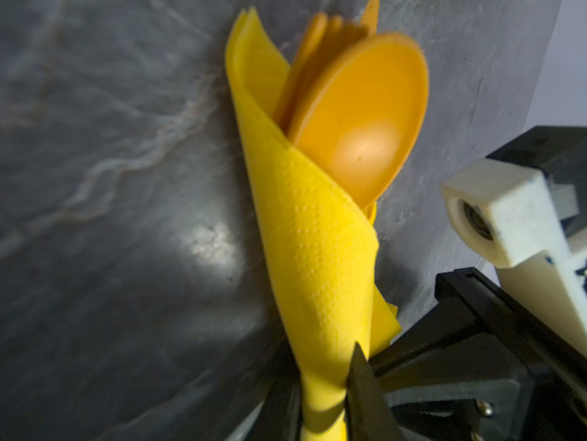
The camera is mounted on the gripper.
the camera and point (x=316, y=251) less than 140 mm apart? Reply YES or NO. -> YES.
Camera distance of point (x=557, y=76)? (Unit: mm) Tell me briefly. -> The range from the camera to point (x=557, y=76) is 378 mm.
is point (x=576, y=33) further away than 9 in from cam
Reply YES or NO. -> YES.
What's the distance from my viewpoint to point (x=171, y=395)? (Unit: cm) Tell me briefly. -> Point (x=171, y=395) is at a depth of 6.7 cm.
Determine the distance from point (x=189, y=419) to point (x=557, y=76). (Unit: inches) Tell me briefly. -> A string stretched from point (x=189, y=419) to point (x=557, y=76) would measure 25.1 in.
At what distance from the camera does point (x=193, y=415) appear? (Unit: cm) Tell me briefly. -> The estimated depth of point (x=193, y=415) from the camera is 7.4 cm.
